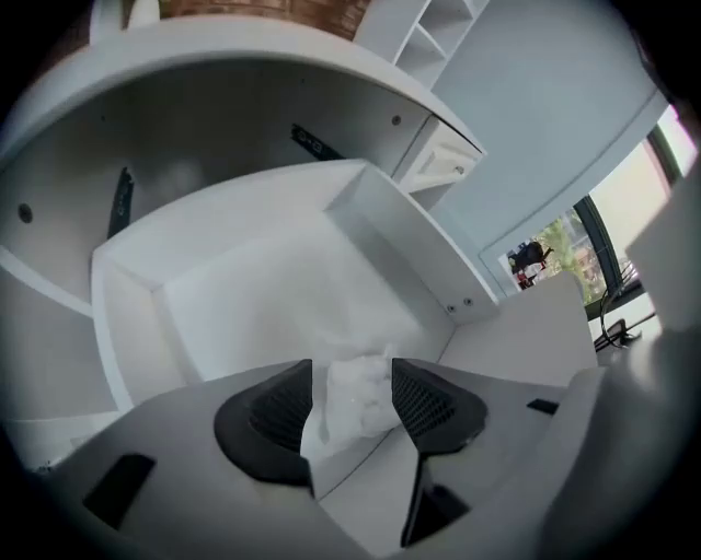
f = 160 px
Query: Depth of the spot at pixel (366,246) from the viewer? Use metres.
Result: 0.259m
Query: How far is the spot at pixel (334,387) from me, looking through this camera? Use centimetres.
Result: 15.7cm
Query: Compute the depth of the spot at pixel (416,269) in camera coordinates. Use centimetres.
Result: 26.3cm
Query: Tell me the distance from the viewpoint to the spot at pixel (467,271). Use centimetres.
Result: 19.9cm
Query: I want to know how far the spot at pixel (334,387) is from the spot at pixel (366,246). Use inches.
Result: 7.9in
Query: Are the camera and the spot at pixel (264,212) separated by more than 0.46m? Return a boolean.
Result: false
